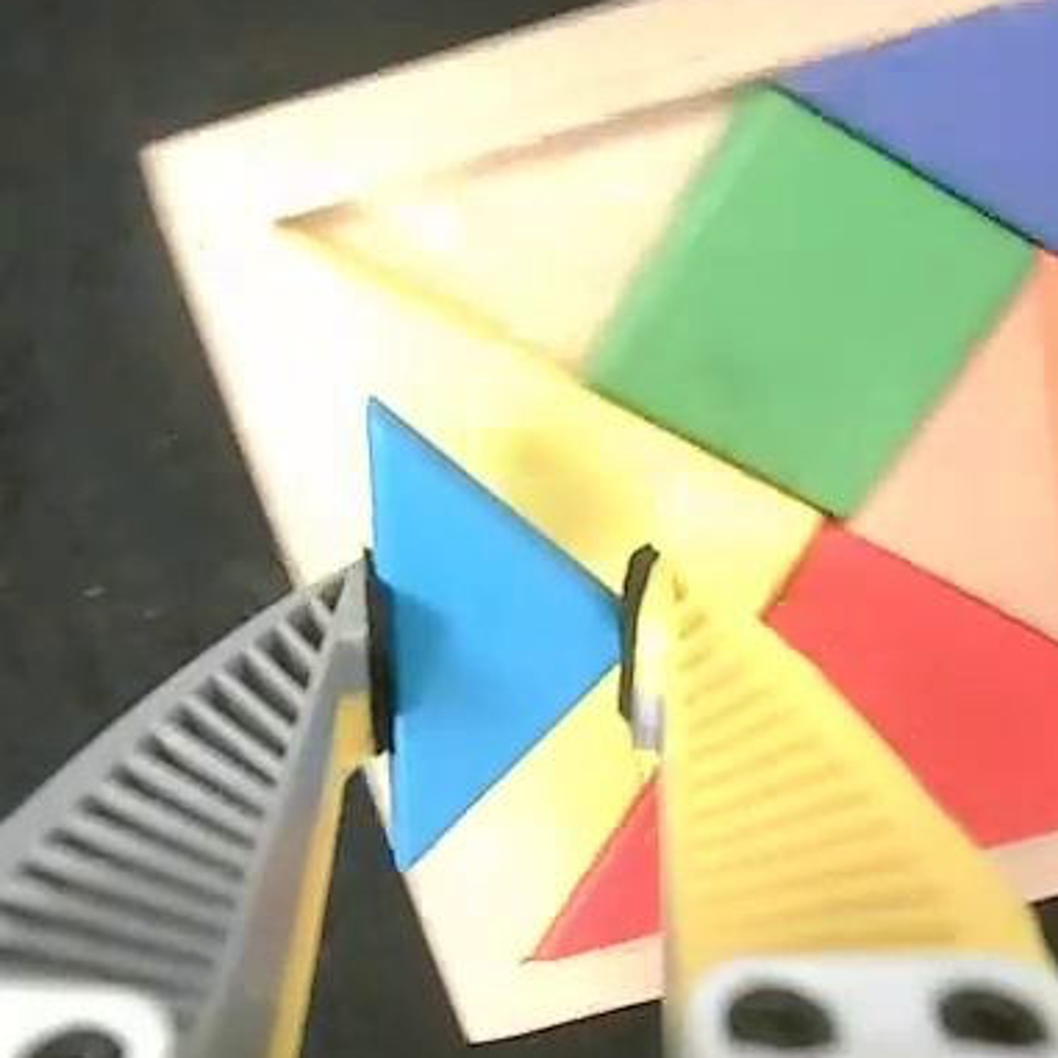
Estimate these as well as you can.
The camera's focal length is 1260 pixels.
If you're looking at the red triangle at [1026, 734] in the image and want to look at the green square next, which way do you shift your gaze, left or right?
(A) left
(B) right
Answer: A
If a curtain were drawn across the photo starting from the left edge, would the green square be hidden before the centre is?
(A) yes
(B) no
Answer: B
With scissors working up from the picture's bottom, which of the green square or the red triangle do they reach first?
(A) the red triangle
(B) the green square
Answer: A
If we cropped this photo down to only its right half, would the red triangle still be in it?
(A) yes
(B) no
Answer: A
